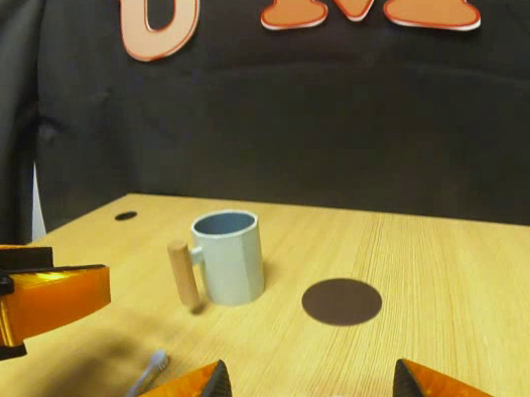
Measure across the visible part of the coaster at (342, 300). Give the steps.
Physical span ≈ 8.8 cm
Edges: (301, 302), (382, 302)
Span in pixels = 382 - 301 = 81 px
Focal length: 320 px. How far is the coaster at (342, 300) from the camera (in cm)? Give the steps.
Distance = focal length × physical span / span in pixels = 320 × 8.8 / 81 = 34.8 cm
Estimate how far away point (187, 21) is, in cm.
48.3
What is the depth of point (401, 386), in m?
0.132
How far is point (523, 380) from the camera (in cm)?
21.1
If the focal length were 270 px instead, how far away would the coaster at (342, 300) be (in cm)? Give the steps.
Distance = focal length × physical span / span in pixels = 270 × 8.8 / 81 = 29.3 cm
